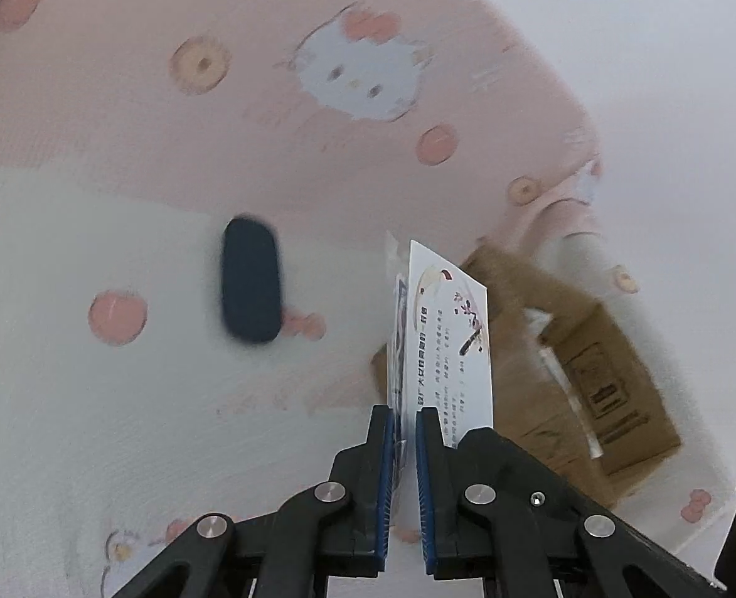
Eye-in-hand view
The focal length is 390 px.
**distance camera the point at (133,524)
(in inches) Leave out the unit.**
7.6

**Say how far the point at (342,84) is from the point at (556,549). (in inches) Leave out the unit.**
19.4

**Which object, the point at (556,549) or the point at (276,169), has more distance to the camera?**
point at (276,169)

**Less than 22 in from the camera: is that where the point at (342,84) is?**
yes

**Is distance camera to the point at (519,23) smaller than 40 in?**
yes

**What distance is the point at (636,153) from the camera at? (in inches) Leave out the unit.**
23.9

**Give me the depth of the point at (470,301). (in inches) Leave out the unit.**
7.0

